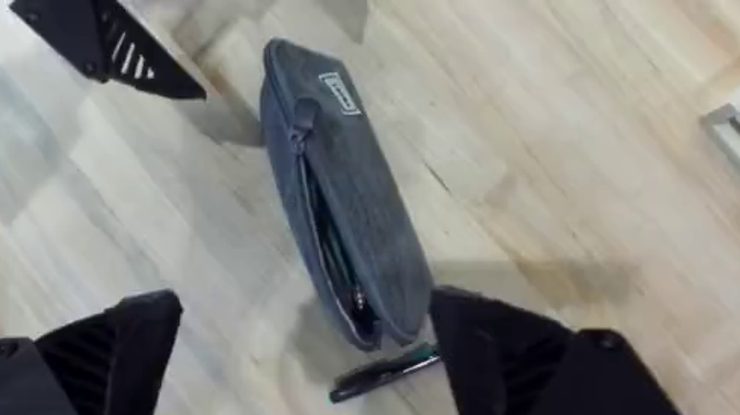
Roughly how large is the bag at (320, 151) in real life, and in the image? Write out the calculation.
Real span ≈ 22.7 cm
Edges: (275, 39), (398, 342)
Apparent span = √((398 − 275)² + (342 − 39)²) = 327 px
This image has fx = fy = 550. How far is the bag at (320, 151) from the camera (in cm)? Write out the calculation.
Distance from the camera = focal length × real span / apparent span = 550 × 22.7 / 327 = 38.2 cm
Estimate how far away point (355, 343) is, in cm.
37.1
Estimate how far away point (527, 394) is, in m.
0.15
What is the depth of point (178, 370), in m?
0.48
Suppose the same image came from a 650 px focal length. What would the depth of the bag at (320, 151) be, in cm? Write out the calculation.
Distance from the camera = focal length × real span / apparent span = 650 × 22.7 / 327 = 45.1 cm
